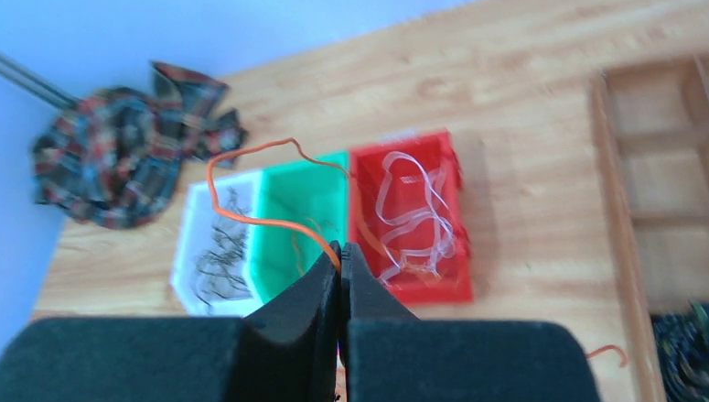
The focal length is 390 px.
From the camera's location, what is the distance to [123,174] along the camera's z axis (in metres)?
0.71

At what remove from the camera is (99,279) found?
0.68 metres

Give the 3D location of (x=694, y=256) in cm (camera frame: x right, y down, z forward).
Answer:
(31.7, 5.2, 35.7)

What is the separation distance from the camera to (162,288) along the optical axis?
1.999ft

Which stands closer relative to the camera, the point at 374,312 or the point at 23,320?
the point at 374,312

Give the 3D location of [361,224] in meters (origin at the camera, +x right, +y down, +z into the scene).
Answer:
(0.008, 0.027, 0.445)

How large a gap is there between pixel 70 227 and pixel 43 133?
21.1cm

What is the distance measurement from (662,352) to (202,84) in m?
0.79

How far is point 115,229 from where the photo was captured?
68.9 cm

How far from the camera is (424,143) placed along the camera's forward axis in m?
0.44

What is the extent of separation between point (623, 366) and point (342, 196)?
317mm

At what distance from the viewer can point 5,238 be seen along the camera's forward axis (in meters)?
0.72

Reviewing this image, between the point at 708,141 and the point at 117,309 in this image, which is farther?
the point at 117,309

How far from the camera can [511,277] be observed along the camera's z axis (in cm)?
41.8

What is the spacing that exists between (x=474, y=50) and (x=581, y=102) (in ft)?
0.55

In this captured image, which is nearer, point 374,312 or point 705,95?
point 374,312

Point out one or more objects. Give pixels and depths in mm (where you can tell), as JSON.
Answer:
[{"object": "green bin", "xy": [299, 203], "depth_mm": 549}, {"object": "orange cable", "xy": [243, 219]}]

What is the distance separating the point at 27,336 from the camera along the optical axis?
34 mm
